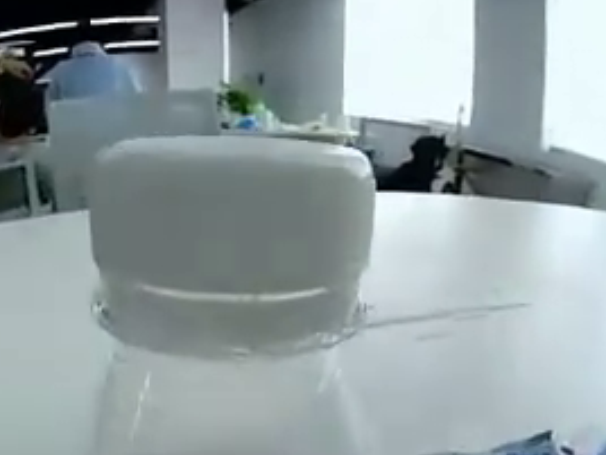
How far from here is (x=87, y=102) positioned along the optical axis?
1.086 m

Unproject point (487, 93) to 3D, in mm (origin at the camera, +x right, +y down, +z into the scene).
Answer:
(1262, -965, 3034)

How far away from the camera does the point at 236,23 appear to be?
6689 mm

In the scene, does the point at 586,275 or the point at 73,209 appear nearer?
the point at 586,275

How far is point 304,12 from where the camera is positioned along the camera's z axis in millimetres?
5083

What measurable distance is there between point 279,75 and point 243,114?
2.375 meters

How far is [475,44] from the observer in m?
3.063

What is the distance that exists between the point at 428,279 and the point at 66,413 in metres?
0.444

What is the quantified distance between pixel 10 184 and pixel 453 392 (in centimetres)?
200.6

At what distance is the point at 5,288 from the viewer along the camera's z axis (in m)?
0.488

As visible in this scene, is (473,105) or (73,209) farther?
(473,105)

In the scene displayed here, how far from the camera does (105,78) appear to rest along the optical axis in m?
2.154

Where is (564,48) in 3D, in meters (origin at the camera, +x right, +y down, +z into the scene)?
(1.622, -1.201, 2.506)

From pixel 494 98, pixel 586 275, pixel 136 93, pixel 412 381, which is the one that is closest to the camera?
pixel 412 381

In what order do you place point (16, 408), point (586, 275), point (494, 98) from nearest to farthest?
point (16, 408), point (586, 275), point (494, 98)

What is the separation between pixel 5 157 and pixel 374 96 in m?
3.216

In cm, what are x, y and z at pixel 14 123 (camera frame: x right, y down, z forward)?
(-123.5, -54.8, 185.0)

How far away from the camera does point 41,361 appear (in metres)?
0.338

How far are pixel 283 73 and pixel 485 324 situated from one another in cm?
552.7

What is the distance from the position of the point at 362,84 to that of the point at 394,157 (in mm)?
1698

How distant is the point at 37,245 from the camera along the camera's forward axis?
65.2 centimetres

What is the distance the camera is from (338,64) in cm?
463.6

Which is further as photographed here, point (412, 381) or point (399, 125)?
point (399, 125)
